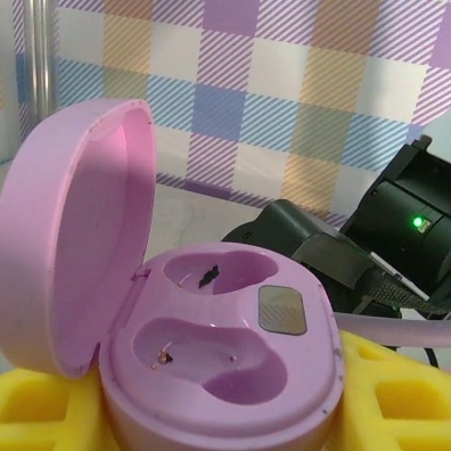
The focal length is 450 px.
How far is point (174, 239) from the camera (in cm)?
60.5
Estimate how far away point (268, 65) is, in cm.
71.8
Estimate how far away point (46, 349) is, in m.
0.06
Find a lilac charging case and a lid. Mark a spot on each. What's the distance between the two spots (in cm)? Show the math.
Lilac charging case: at (219, 361), depth ≈ 7.3 cm
Lid: at (72, 222), depth ≈ 7.4 cm
Offset in the image plane ≈ 3.3 cm
Depth offset = 7.4 − 7.3 = 0.1 cm
Distance = √(offset in the image plane² + depth offset²) = √(3.3² + 0.1²) = 3.3 cm
